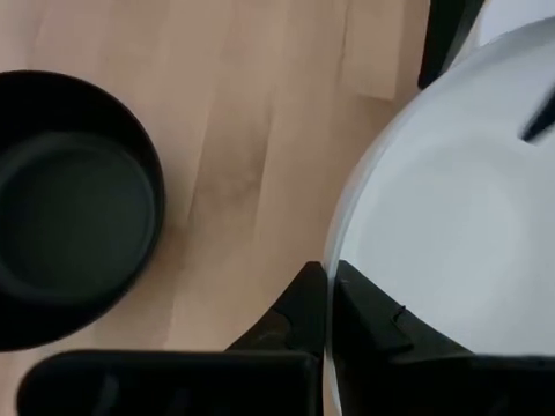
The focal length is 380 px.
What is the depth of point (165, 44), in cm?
29.2
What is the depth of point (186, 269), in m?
0.260
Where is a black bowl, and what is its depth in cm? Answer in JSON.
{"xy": [39, 203], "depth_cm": 25.8}
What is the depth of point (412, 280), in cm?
14.3
